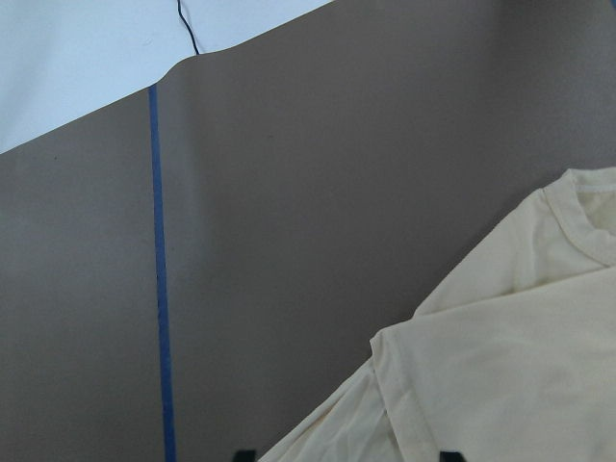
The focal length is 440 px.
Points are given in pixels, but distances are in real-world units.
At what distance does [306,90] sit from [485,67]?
0.14 metres

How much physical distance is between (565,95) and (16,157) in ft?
1.83

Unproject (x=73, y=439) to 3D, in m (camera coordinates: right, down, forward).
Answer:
(-0.201, 0.179, 0.379)

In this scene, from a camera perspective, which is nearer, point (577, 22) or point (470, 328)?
point (470, 328)

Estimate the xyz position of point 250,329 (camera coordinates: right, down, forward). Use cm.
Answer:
(-4.5, 7.7, 34.1)

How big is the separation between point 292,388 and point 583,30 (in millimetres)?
320

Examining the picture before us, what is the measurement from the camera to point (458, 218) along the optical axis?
302mm

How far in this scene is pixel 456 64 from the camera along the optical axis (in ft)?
1.09

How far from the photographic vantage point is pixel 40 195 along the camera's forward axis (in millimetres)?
481

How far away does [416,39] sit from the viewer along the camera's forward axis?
35.2 centimetres

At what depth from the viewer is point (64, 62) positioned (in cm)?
71.1

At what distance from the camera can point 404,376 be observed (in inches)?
10.93

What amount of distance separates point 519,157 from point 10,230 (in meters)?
0.51

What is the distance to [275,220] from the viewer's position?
0.36 metres

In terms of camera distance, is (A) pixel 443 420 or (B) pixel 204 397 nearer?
(A) pixel 443 420

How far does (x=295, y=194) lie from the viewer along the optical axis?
35.7cm

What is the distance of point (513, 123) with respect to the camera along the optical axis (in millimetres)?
305

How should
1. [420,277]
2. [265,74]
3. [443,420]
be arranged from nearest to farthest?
[443,420], [420,277], [265,74]

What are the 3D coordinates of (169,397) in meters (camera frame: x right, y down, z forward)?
(-0.110, 0.133, 0.352)

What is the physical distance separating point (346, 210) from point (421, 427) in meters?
0.15

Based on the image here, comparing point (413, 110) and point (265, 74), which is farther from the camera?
point (265, 74)

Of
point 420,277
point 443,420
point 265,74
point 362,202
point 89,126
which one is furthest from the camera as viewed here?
point 89,126

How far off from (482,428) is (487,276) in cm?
8.8
